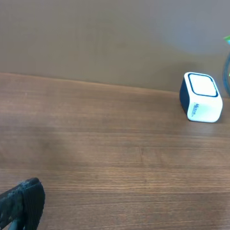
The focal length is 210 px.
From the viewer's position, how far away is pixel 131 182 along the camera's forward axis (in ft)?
1.06

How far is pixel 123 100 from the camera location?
55.5 centimetres

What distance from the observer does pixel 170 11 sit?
1.712 feet

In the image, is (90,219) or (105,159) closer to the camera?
(90,219)

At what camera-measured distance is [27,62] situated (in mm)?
608

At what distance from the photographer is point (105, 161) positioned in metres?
0.36

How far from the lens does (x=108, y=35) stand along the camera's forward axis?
1.843 ft

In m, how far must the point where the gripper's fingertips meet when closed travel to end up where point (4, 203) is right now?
0.06

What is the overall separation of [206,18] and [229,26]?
0.244ft

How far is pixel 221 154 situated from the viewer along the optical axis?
397mm

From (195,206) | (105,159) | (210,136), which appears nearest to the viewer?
(195,206)

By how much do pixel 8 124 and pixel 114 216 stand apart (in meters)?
0.27

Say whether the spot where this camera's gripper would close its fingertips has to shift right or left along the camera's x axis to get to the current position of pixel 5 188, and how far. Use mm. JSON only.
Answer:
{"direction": "left", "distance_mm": 159}

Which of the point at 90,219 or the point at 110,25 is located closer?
the point at 90,219

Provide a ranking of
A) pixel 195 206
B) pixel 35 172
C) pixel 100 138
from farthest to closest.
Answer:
pixel 100 138 > pixel 35 172 > pixel 195 206

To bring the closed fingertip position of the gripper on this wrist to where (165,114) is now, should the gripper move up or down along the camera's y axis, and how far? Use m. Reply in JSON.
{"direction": "up", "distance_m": 0.035}

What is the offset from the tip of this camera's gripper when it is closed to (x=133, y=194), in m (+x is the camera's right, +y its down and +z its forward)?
(0.013, 0.083, 0.210)

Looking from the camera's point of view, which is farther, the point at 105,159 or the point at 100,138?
the point at 100,138

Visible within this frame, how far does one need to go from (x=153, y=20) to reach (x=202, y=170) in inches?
15.65

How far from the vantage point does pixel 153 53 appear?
0.58 metres

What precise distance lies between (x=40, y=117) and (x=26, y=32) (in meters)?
0.25

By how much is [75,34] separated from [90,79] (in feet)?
0.41

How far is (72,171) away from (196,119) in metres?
0.32

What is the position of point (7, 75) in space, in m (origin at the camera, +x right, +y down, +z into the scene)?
(-0.283, -0.107, 0.609)

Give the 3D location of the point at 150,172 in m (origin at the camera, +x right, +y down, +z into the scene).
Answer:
(0.061, 0.097, 0.343)

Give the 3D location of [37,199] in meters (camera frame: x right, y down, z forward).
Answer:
(-0.033, 0.037, 0.097)

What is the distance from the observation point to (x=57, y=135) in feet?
1.33
